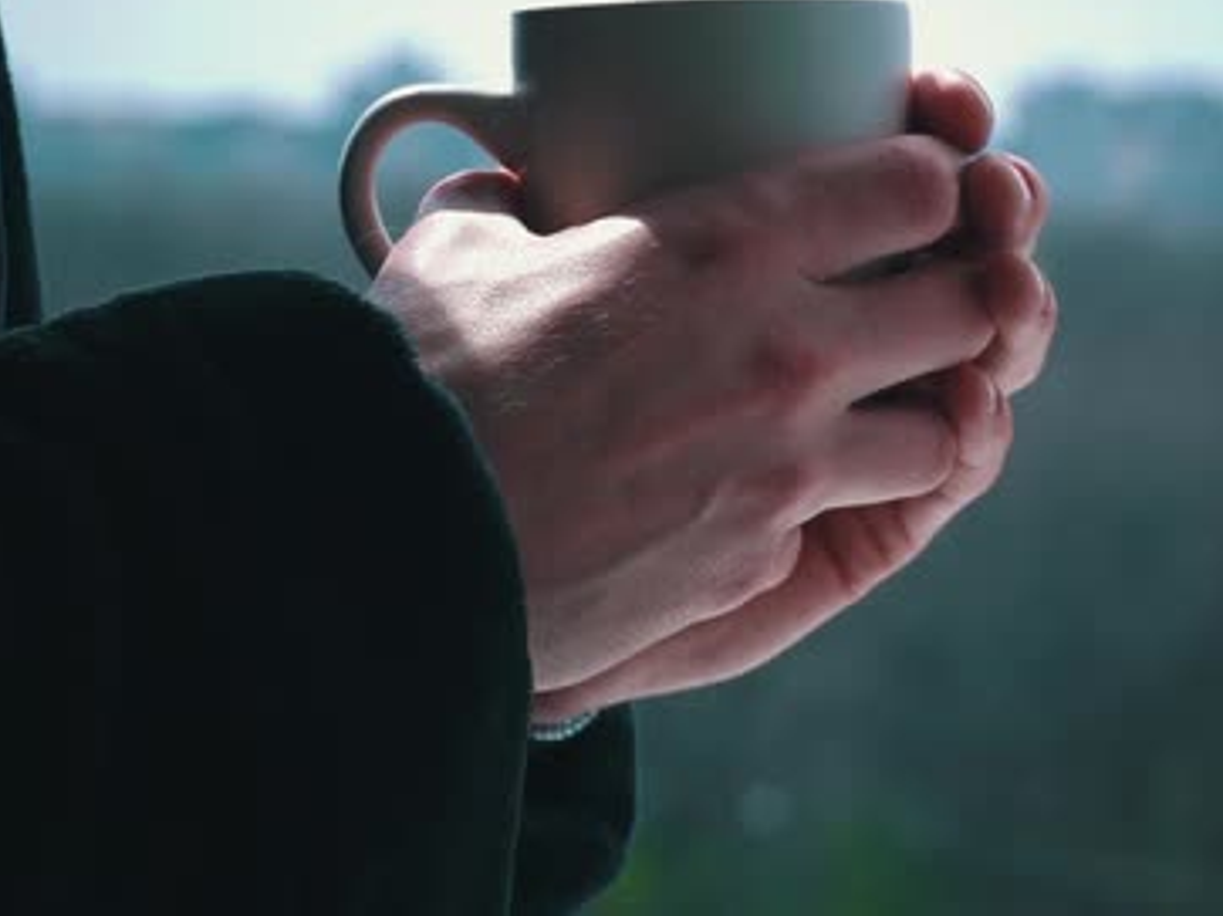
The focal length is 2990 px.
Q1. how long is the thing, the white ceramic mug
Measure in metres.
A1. About 0.118 m

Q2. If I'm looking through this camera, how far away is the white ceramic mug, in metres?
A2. About 0.603 m

